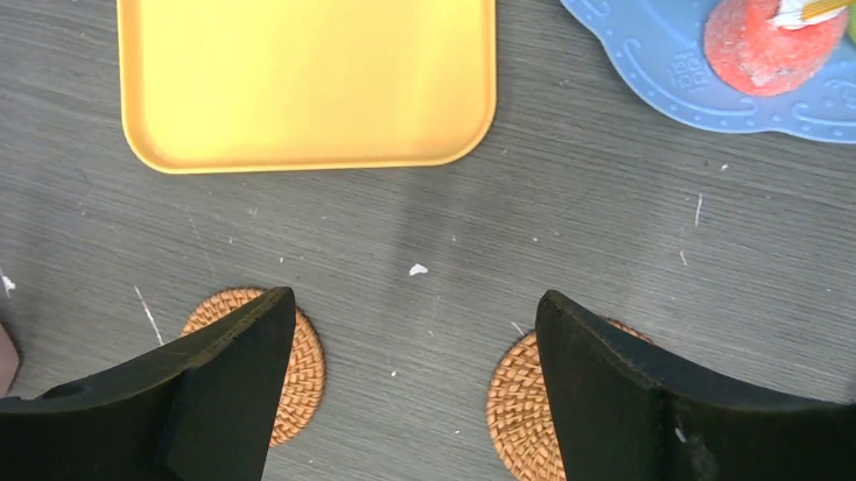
Prompt: Looking at the image, is the tray seen at column 309, row 59 situated on the gripper's left or right? Tell me briefly.
Response: Left, no doubt.

Prompt: How far does the woven coaster seen at column 302, row 390 sit from the gripper fingertips? Tell me briefly.
Response: approx 181 mm

Prompt: How far in front of the end effector tip, along its axis, is the tray seen at column 309, row 59? Tell me briefly.
Response: 184 mm or so.

